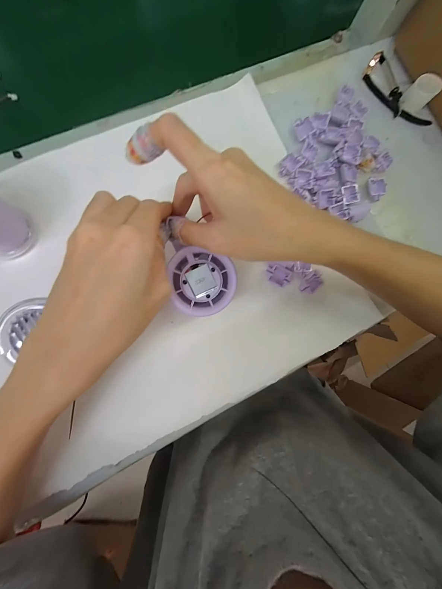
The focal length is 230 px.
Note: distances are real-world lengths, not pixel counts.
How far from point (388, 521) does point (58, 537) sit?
26.0 centimetres

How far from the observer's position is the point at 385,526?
5.72 inches

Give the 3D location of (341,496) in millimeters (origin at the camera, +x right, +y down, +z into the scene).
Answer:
(88, 148, 164)

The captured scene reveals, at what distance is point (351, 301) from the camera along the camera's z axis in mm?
243

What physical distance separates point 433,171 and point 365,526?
388 millimetres

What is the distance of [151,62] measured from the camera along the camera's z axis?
52.8cm

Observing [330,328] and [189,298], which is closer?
[189,298]

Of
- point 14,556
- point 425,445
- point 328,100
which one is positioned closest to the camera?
point 14,556

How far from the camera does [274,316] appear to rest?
239mm

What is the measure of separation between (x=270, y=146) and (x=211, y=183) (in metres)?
0.200

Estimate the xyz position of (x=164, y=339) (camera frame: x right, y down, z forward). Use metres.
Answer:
(-0.057, 0.046, 0.231)

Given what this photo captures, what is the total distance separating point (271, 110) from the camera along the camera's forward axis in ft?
0.863

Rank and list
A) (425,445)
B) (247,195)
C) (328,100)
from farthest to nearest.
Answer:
(328,100)
(425,445)
(247,195)

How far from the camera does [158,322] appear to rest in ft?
0.754

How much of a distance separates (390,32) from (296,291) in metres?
0.342

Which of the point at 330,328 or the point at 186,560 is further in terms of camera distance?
the point at 330,328

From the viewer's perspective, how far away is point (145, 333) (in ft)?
0.739

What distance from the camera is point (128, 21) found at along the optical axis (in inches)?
18.08

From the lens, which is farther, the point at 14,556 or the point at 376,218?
the point at 376,218

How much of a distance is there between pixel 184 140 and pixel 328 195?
0.642 ft

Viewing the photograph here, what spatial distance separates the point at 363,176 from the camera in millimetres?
270

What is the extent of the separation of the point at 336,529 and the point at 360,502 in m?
0.025

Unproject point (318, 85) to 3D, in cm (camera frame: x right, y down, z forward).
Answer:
(11.8, -25.3, 27.2)
